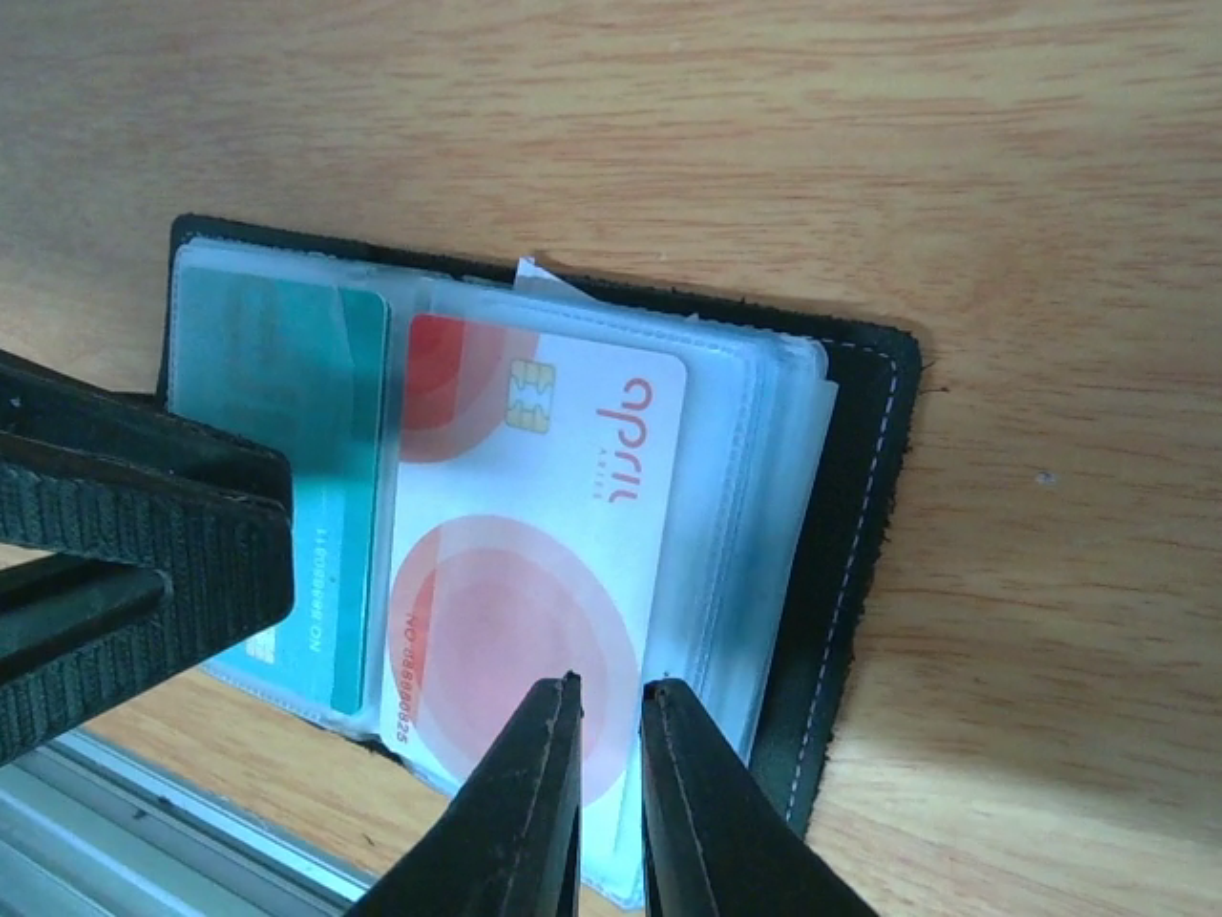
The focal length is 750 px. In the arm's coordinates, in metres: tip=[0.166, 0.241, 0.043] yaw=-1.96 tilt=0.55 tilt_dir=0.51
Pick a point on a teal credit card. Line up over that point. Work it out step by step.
Teal credit card: at (277, 362)
Going straight down, the gripper lands at: (674, 657)
Error right in the picture ≈ -0.082 m
Error up in the picture ≈ 0.045 m
Picture right, in the arm's axes = (cos(yaw), sin(yaw)) = (cos(-1.96), sin(-1.96)) = (-0.379, -0.925)
Picture up, in the arm's axes = (-sin(yaw), cos(yaw)) = (0.925, -0.379)
Move = error right × picture right + error up × picture up = -0.082 × (-0.379, -0.925) + 0.045 × (0.925, -0.379) = (0.073, 0.059) m
Goal = tip + move = (0.166, 0.241) + (0.073, 0.059) = (0.239, 0.300) m
Distance to move = √(0.073² + 0.059²) = 0.094 m
Lined up already (within 0.02 m)? 0.094 ≥ 0.02, so no
